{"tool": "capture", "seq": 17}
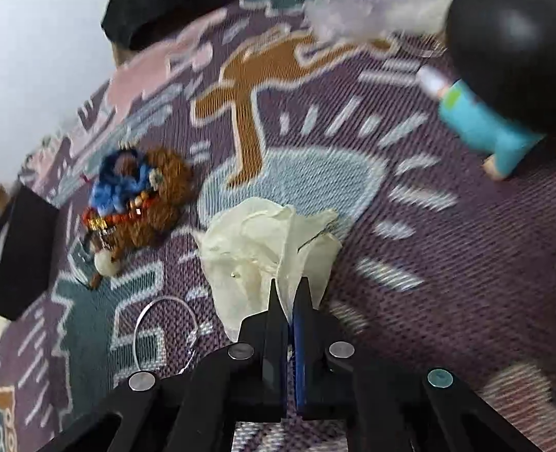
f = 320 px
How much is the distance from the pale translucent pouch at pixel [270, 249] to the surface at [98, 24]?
Approximately 176.6 centimeters
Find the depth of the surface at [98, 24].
Approximately 120.9 centimeters
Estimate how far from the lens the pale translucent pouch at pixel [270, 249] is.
Approximately 13.4 centimeters
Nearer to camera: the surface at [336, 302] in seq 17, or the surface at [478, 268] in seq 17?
The surface at [478, 268] in seq 17
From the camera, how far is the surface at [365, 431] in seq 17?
Approximately 5.3 centimeters
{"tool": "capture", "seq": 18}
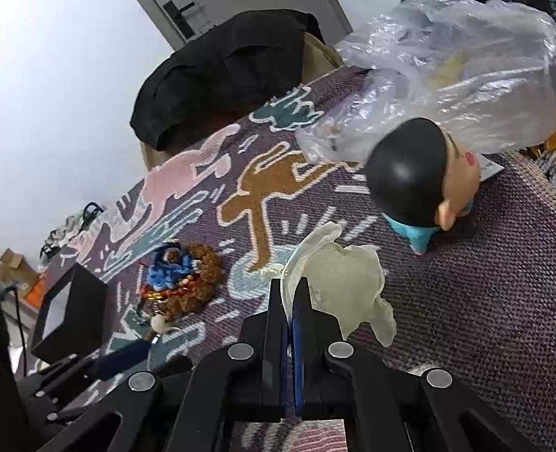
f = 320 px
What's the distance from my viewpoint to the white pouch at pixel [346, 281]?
Approximately 14.2 centimeters
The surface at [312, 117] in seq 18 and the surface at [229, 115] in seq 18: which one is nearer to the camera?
The surface at [312, 117] in seq 18
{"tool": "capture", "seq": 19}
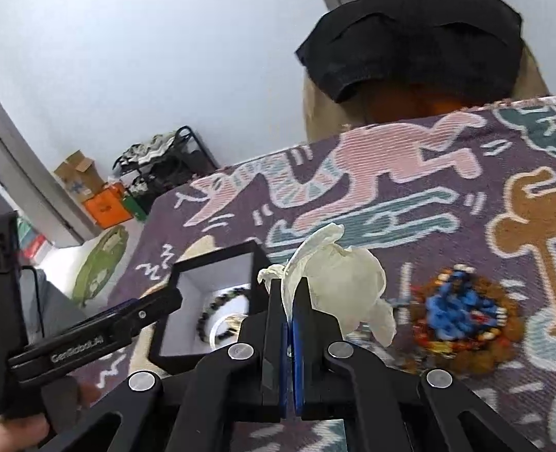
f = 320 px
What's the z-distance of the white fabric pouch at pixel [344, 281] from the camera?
Approximately 14.2 centimeters
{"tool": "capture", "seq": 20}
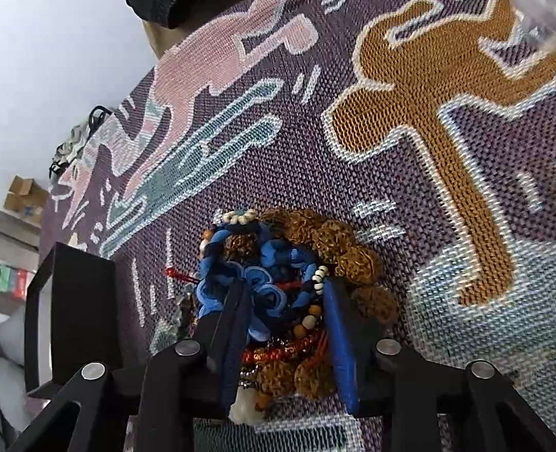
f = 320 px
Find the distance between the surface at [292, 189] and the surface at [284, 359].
Approximately 8.9 centimeters
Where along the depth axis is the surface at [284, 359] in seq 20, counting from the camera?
Approximately 12.0 centimeters
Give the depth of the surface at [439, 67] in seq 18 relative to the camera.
Approximately 21.8 centimeters
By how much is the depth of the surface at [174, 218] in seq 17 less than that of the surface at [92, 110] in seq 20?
128.9 centimeters
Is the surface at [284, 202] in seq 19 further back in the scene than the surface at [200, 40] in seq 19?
No
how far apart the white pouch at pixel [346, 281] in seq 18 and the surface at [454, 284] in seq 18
Approximately 8.6 centimeters
